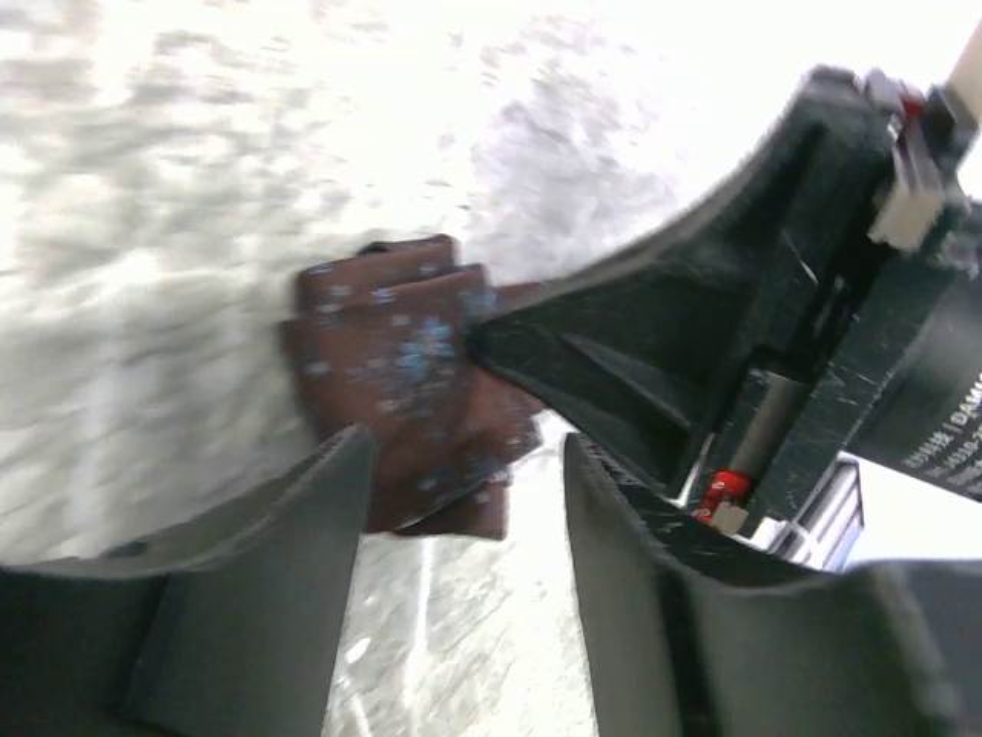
Q: left or right to line up w/ the fabric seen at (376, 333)?
A: Left
Q: From this vantage point, how far off is the fabric?
A: 16.5 cm
